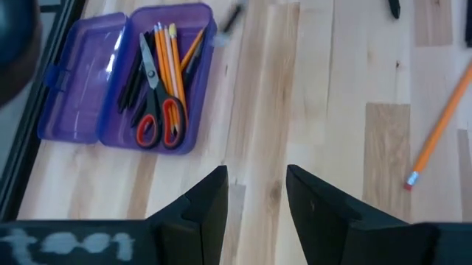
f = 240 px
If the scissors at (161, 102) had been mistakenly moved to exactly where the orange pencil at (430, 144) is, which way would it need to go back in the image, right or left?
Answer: Left
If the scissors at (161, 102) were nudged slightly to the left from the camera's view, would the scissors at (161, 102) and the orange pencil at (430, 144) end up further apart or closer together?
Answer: Further apart
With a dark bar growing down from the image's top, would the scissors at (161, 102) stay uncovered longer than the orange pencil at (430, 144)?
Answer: No
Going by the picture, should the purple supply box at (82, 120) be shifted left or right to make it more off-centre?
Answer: Left
